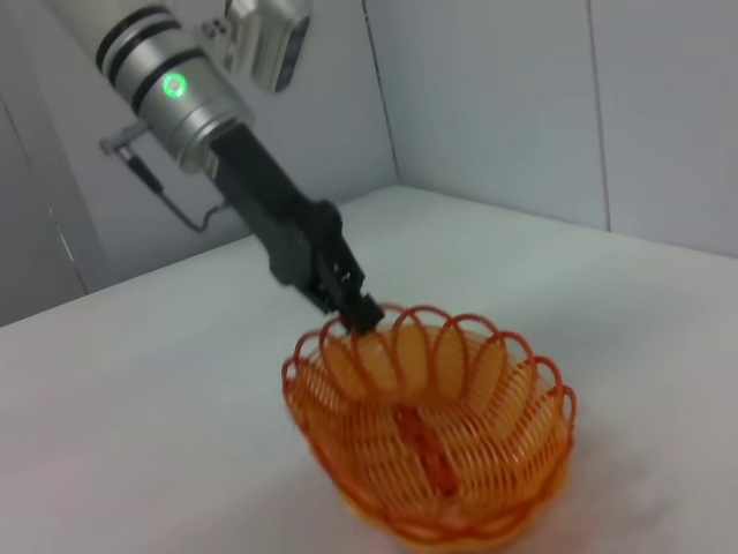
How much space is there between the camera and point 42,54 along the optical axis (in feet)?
3.12

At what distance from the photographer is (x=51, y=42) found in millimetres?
950

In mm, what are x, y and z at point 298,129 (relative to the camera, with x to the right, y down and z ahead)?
(-126, -237, 1115)

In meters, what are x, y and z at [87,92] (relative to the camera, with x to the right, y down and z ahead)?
(-0.406, -0.260, 0.987)

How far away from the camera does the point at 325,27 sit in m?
1.09

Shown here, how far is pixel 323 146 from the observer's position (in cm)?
114.2

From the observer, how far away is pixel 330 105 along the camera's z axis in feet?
3.70

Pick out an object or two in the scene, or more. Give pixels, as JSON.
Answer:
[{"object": "basket", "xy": [432, 451]}]

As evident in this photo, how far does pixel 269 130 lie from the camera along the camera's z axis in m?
1.10

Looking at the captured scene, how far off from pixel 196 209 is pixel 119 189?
115 millimetres

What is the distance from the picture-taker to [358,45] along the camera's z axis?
1121 millimetres

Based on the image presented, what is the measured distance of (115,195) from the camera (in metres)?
1.04
